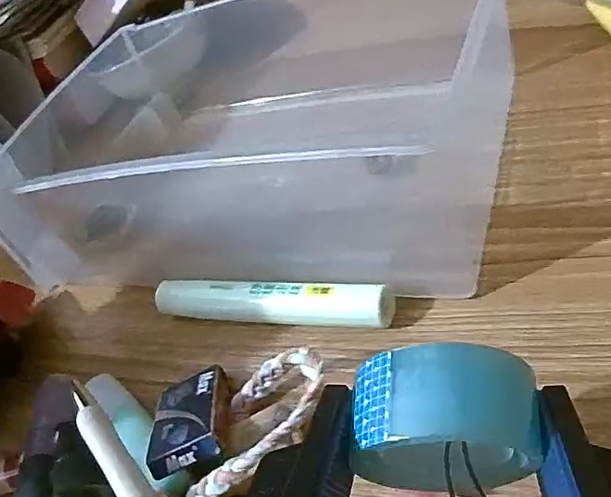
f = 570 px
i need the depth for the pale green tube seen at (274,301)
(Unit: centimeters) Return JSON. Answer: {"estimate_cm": 21.5}
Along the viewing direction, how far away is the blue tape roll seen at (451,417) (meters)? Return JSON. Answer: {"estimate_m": 0.093}
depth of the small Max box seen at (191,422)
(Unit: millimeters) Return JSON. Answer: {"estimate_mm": 181}
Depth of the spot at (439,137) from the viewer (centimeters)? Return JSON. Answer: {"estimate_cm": 14.6}
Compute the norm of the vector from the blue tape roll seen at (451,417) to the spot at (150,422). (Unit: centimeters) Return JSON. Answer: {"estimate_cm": 14.1}
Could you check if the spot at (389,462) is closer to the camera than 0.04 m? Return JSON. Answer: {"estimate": false}
